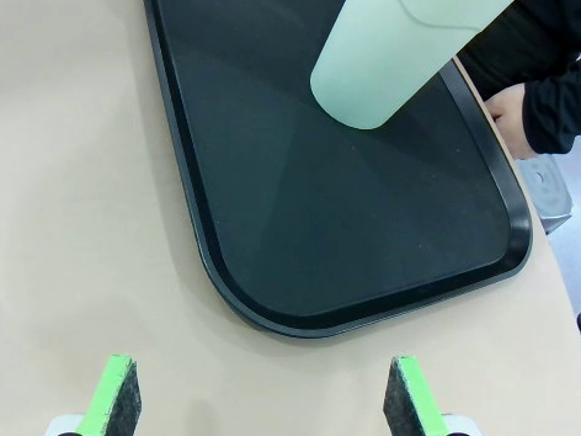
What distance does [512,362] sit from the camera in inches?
11.12

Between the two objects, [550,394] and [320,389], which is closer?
[320,389]

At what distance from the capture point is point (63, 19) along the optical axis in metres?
0.28

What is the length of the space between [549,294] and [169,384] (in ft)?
0.99

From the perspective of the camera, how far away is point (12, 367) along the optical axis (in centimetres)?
18.3

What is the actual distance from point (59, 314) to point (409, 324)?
204 millimetres

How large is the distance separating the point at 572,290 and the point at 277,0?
1720mm

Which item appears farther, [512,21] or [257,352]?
[512,21]

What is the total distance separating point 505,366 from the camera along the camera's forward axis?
0.28 metres

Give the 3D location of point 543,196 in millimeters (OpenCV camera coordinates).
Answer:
(687, -66, 1073)

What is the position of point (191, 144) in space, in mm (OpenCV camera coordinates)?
(-60, -45, 263)

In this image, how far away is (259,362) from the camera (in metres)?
0.23

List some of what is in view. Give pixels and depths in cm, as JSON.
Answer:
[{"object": "tumbler", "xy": [412, 28], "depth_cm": 22.5}]

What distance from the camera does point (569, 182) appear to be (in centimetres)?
180.6

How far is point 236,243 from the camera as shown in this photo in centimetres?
24.7

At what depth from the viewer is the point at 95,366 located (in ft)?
0.65

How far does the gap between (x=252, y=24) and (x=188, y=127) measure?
0.391 feet

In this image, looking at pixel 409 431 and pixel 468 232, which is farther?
pixel 468 232
